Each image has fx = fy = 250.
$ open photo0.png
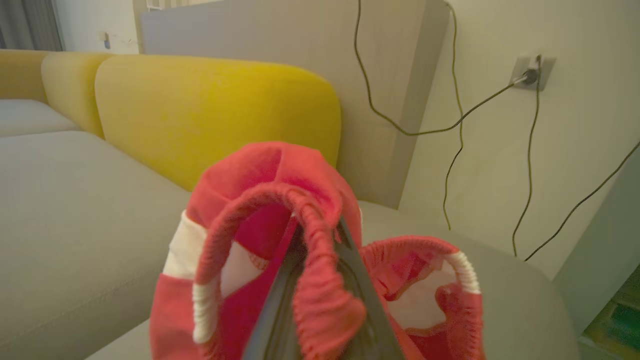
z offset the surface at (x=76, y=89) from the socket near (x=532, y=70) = 0.509m.
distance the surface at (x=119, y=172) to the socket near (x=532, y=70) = 1.184m.
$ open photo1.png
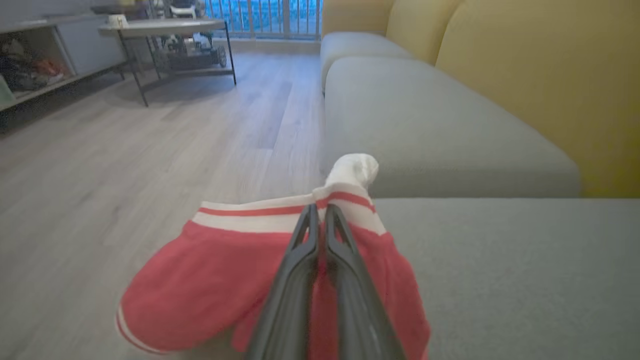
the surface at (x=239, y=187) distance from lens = 0.980m.
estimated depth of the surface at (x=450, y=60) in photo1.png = 1.194m.
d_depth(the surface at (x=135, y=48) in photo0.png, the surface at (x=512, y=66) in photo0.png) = 0.659m.
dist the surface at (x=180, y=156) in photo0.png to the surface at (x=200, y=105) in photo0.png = 0.184m.
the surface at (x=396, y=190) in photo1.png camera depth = 0.517m.
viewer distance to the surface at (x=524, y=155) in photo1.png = 0.540m.
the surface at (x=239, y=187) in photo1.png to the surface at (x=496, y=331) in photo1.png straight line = 0.918m.
